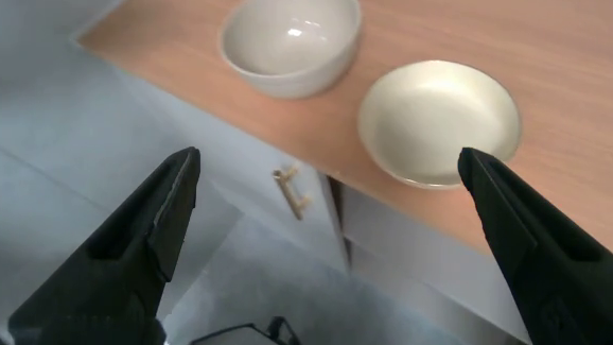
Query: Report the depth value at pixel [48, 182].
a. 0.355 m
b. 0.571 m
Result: b. 0.571 m
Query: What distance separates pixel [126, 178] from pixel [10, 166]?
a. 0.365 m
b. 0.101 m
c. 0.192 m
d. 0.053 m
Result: c. 0.192 m
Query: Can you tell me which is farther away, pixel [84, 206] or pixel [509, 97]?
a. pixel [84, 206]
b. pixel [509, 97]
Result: a. pixel [84, 206]
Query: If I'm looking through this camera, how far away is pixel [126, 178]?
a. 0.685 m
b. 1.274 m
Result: a. 0.685 m
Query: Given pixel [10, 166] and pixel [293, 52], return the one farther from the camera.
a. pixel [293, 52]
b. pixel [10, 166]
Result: b. pixel [10, 166]
